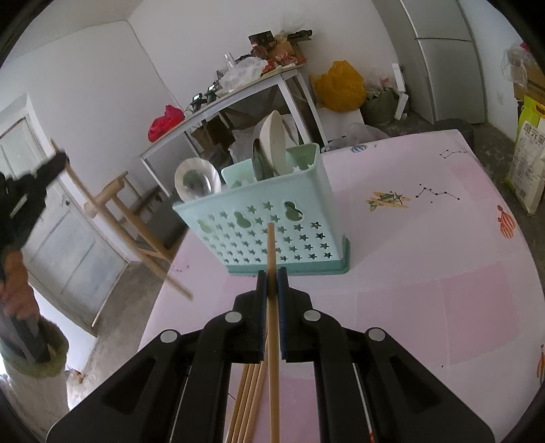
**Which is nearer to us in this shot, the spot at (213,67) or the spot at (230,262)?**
spot at (230,262)

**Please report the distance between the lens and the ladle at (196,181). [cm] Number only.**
28.0

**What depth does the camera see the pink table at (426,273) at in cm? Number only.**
18.3

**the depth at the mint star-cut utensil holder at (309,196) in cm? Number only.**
17.5

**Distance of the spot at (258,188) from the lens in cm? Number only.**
18.5

